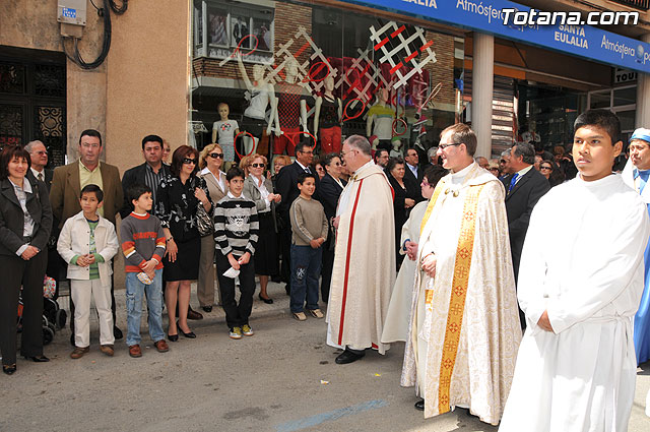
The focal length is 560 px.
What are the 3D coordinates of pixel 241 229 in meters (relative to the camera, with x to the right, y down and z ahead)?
(-0.91, 0.14, 6.06)

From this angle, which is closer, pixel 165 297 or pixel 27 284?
pixel 27 284

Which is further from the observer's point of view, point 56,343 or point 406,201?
point 406,201

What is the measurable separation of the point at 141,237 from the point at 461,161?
3.21 meters

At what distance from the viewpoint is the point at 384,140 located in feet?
37.4

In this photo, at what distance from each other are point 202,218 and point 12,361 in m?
2.29

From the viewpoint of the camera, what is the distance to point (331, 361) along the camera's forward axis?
17.5 feet

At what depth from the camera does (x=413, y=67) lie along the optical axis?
11.7 m

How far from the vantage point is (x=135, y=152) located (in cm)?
807

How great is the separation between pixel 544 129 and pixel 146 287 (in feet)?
47.5

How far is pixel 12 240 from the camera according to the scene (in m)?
4.90

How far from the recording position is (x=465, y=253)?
3914mm

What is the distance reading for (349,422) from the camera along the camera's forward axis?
398cm

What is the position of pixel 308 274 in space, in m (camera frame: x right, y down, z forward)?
(-0.21, 0.74, 7.00)

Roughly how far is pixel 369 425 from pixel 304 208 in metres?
3.42

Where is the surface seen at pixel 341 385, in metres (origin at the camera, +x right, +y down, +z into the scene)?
(0.14, 1.43, 4.71)

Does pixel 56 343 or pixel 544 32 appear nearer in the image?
pixel 56 343

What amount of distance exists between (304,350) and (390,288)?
1100 millimetres

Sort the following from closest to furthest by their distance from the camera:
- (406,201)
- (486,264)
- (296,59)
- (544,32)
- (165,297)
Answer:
(486,264)
(165,297)
(406,201)
(296,59)
(544,32)

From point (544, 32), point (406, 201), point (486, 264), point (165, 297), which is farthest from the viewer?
point (544, 32)

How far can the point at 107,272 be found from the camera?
5.56m

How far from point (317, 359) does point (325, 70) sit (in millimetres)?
6622

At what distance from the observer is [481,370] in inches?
149
